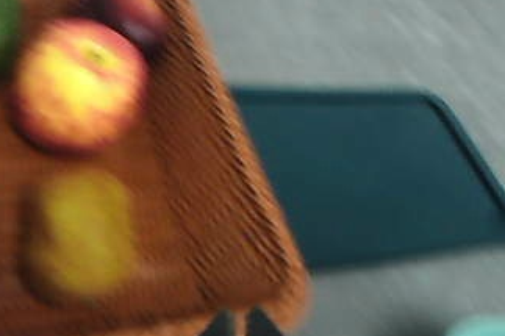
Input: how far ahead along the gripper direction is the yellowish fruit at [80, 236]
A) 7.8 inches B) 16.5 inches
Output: A
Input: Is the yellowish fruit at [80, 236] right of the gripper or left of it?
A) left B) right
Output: A
